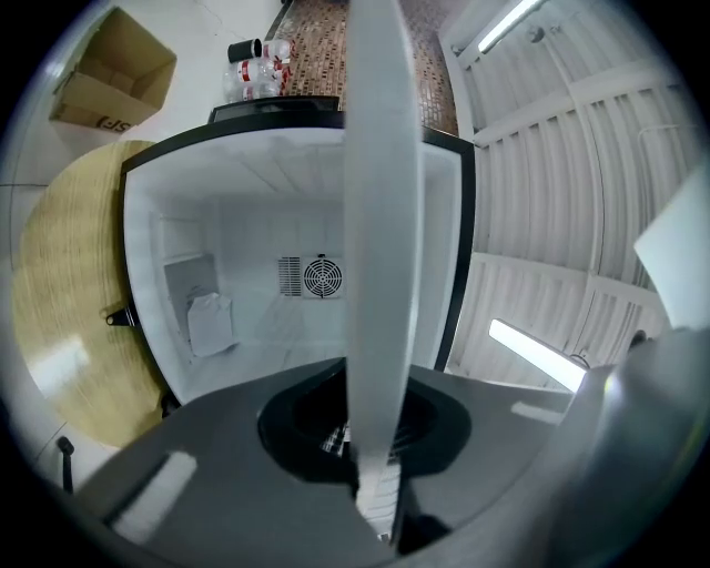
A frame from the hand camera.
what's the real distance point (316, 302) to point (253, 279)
roughly 15.3 centimeters
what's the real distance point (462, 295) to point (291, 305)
roughly 34.2 centimeters
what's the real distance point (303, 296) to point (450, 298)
roughly 29.8 centimeters
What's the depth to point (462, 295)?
roughly 22.2 centimeters
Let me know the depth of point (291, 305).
roughly 36.9 centimeters
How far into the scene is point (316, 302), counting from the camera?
roughly 38.0 centimeters
